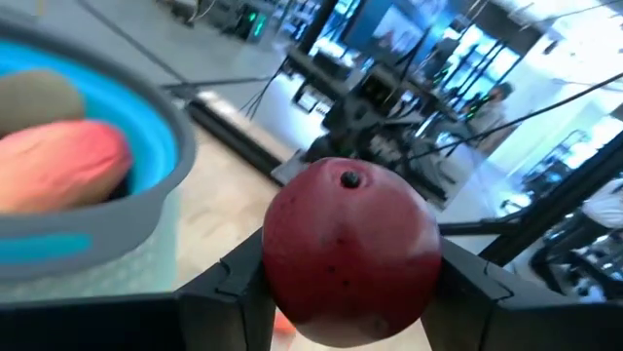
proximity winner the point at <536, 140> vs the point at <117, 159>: the point at <117, 159>
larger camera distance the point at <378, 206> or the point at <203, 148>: the point at <203, 148>
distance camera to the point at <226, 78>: 3367 mm
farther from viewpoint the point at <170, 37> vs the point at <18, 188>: the point at <170, 37>
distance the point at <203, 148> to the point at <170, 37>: 3434 mm
